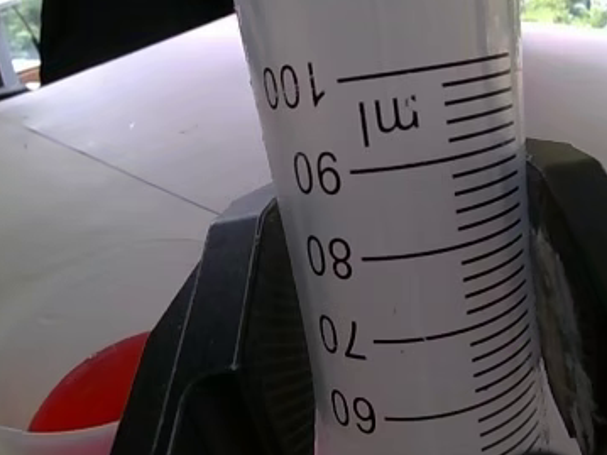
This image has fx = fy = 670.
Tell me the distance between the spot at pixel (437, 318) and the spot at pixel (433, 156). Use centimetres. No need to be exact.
2 centimetres
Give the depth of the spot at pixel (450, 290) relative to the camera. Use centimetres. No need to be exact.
8 centimetres
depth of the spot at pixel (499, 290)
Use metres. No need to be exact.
0.08 metres
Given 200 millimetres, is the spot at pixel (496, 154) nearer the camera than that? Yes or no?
yes
